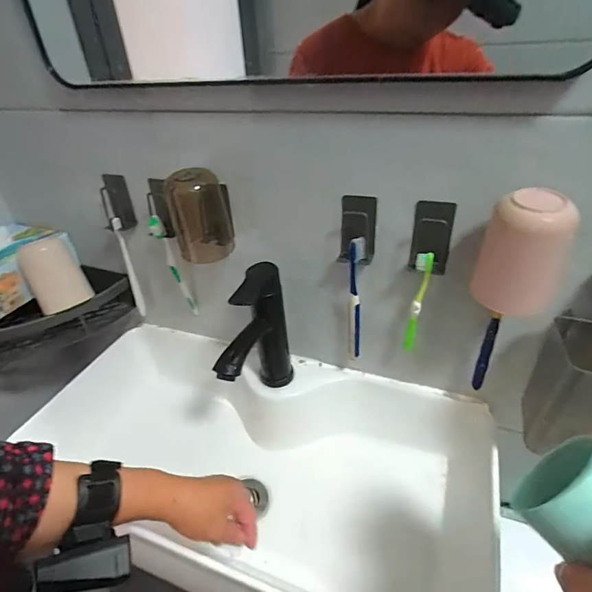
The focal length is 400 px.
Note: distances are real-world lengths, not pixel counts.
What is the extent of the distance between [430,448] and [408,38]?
838 mm

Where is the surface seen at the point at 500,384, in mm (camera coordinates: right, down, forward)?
(264, 114, 511)

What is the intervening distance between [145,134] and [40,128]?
180 mm

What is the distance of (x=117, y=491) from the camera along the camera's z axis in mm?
349

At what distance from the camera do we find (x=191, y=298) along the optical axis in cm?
62.4

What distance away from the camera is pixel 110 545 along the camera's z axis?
33.3 centimetres

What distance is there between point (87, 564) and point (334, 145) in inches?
18.33

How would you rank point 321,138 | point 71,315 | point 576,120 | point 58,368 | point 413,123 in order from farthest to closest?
point 58,368
point 71,315
point 321,138
point 413,123
point 576,120

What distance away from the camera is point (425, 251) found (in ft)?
1.411

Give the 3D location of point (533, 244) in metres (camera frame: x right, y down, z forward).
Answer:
(0.200, -0.043, 0.333)

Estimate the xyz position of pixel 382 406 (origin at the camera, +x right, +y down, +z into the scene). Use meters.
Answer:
(0.126, 0.162, 0.579)

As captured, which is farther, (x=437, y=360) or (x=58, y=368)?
(x=58, y=368)

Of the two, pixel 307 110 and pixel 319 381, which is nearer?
pixel 307 110

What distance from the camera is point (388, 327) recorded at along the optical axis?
520 millimetres

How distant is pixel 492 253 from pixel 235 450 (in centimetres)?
50.8

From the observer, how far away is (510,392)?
20.19 inches

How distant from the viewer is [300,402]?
58.3 cm

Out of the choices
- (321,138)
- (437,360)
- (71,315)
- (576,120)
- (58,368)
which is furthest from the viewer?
(58,368)

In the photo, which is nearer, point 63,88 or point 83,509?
point 83,509

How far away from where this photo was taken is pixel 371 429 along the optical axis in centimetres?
59.2

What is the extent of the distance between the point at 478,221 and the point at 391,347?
0.201m

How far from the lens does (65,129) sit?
526mm

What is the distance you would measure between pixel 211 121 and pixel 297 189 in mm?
133
